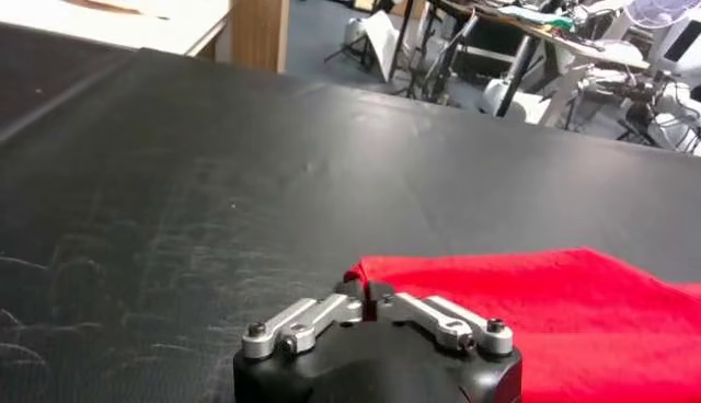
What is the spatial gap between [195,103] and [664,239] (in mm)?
529

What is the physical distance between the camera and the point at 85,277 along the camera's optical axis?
0.203 meters

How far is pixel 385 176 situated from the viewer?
358 mm

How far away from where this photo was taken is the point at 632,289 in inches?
9.97

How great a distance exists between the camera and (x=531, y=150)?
497 millimetres

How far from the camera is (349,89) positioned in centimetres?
52.3

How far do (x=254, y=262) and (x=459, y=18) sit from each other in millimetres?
2201

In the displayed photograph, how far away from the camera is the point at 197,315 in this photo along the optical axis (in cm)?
20.0

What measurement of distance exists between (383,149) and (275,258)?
0.680 ft

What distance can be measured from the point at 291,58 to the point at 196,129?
2.891 metres

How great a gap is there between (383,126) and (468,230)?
188 millimetres

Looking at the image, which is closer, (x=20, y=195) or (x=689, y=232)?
(x=20, y=195)

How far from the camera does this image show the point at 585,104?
3381 millimetres

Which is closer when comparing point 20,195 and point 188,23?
point 20,195

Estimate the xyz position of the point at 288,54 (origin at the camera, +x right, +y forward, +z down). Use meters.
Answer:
(-0.521, 3.036, -1.289)

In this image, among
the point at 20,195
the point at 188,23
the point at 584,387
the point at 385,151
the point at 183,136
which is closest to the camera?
the point at 584,387

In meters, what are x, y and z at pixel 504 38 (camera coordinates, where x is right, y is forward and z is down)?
(1.525, 3.550, -1.664)

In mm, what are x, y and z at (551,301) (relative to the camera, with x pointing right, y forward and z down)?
(134, 240, 63)

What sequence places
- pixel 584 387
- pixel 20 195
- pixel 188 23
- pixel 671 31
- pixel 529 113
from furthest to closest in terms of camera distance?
pixel 529 113, pixel 671 31, pixel 188 23, pixel 20 195, pixel 584 387

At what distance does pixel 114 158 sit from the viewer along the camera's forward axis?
292 millimetres

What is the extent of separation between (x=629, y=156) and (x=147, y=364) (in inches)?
26.85

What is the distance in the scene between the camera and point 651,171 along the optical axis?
534mm

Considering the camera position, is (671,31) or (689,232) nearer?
(689,232)
